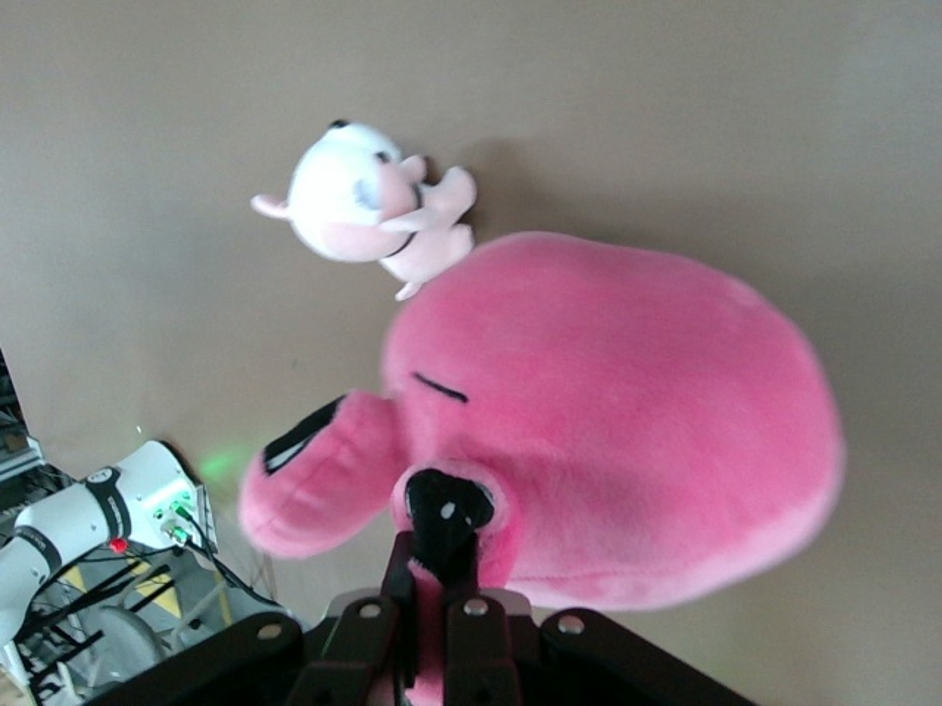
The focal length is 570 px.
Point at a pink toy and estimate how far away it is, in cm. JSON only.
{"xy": [361, 206], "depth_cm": 44.0}
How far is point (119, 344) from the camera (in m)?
1.039
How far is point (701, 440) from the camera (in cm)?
15.8
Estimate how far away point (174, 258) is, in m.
0.858
